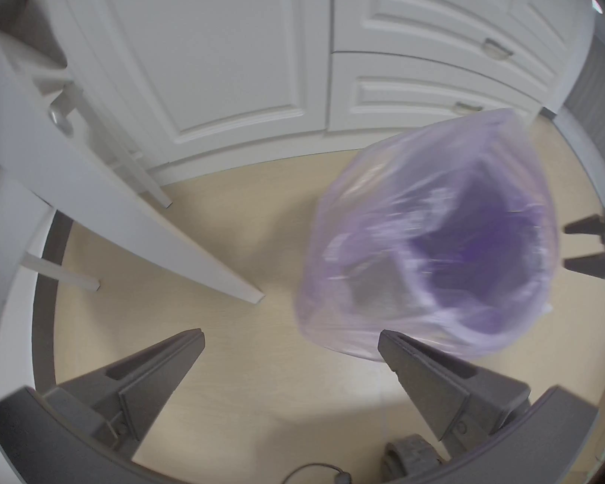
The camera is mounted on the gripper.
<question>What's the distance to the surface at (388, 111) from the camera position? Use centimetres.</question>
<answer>37.9</answer>
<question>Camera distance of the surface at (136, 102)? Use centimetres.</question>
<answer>24.2</answer>
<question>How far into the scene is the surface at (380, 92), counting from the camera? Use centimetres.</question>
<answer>33.3</answer>
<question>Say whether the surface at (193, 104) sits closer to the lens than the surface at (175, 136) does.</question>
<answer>yep</answer>
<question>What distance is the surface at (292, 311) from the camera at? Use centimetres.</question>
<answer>35.4</answer>
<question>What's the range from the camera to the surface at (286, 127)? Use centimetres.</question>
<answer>39.4</answer>
